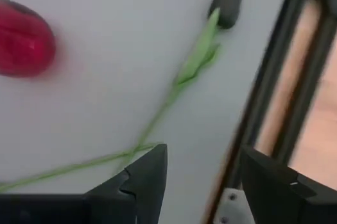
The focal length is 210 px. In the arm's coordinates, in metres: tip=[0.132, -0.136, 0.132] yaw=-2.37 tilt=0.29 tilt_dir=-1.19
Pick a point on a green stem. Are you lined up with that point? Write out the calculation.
Green stem: at (171, 96)
Spot straight below the gripper: (181, 122)
Offset right in the picture ≈ -0.012 m
Offset up in the picture ≈ 0.029 m
Picture right, in the arm's axes = (cos(yaw), sin(yaw)) = (cos(-2.37), sin(-2.37)) = (-0.717, -0.697)
Picture up, in the arm's axes = (-sin(yaw), cos(yaw)) = (0.697, -0.717)
Move = offset right × picture right + offset up × picture up = -0.012 × (-0.717, -0.697) + 0.029 × (0.697, -0.717) = (0.029, -0.012) m
Goal = tip + move = (0.132, -0.136) + (0.029, -0.012) = (0.161, -0.148) m
Length of the move = √(0.029² + (-0.012)²) = 0.031 m
Lined up (within 0.02 m)? 0.031 ≥ 0.02, so no
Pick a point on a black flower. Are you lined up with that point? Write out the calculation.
Black flower: at (225, 12)
Spot straight below the gripper: (181, 122)
Offset right in the picture ≈ 0.046 m
Offset up in the picture ≈ 0.122 m
Picture right, in the arm's axes = (cos(yaw), sin(yaw)) = (cos(-2.37), sin(-2.37)) = (-0.717, -0.697)
Picture up, in the arm's axes = (-sin(yaw), cos(yaw)) = (0.697, -0.717)
Move = offset right × picture right + offset up × picture up = 0.046 × (-0.717, -0.697) + 0.122 × (0.697, -0.717) = (0.052, -0.120) m
Goal = tip + move = (0.132, -0.136) + (0.052, -0.120) = (0.184, -0.256) m
Length of the move = √(0.052² + (-0.120)²) = 0.131 m
Lined up (within 0.02 m)? 0.131 ≥ 0.02, so no
